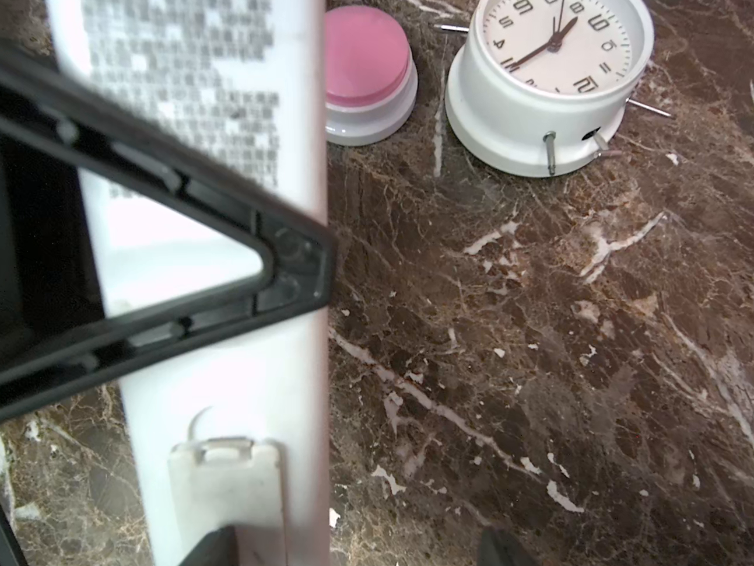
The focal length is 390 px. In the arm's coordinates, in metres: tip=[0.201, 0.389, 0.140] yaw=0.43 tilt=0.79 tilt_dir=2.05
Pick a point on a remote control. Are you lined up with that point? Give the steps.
Remote control: pixel (211, 360)
Spot straight below the gripper: (362, 505)
Error right in the picture ≈ -0.029 m
Error up in the picture ≈ 0.040 m
Picture right, in the arm's axes = (cos(yaw), sin(yaw)) = (cos(0.43), sin(0.43)) = (0.909, 0.417)
Picture up, in the arm's axes = (-sin(yaw), cos(yaw)) = (-0.417, 0.909)
Move = error right × picture right + error up × picture up = -0.029 × (0.909, 0.417) + 0.040 × (-0.417, 0.909) = (-0.043, 0.024) m
New position = tip + move = (0.201, 0.389) + (-0.043, 0.024) = (0.158, 0.413) m
Length of the move = √((-0.043)² + 0.024²) = 0.049 m
Lined up (within 0.02 m)? 0.049 ≥ 0.02, so no
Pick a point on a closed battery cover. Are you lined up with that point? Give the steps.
Closed battery cover: pixel (227, 487)
Spot straight below the gripper: (362, 505)
Error right in the picture ≈ -0.027 m
Error up in the picture ≈ 0.015 m
Picture right, in the arm's axes = (cos(yaw), sin(yaw)) = (cos(0.43), sin(0.43)) = (0.909, 0.417)
Picture up, in the arm's axes = (-sin(yaw), cos(yaw)) = (-0.417, 0.909)
Move = error right × picture right + error up × picture up = -0.027 × (0.909, 0.417) + 0.015 × (-0.417, 0.909) = (-0.031, 0.002) m
New position = tip + move = (0.201, 0.389) + (-0.031, 0.002) = (0.170, 0.391) m
Length of the move = √((-0.031)² + 0.002²) = 0.031 m
Lined up (within 0.02 m)? 0.031 ≥ 0.02, so no
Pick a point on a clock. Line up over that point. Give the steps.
Clock: pixel (551, 45)
Spot straight below the gripper: (362, 505)
Error right in the picture ≈ 0.116 m
Error up in the picture ≈ 0.237 m
Picture right, in the arm's axes = (cos(yaw), sin(yaw)) = (cos(0.43), sin(0.43)) = (0.909, 0.417)
Picture up, in the arm's axes = (-sin(yaw), cos(yaw)) = (-0.417, 0.909)
Move = error right × picture right + error up × picture up = 0.116 × (0.909, 0.417) + 0.237 × (-0.417, 0.909) = (0.007, 0.264) m
New position = tip + move = (0.201, 0.389) + (0.007, 0.264) = (0.208, 0.653) m
Length of the move = √(0.007² + 0.264²) = 0.264 m
Lined up before the move (within 0.02 m)? 0.264 ≥ 0.02, so no
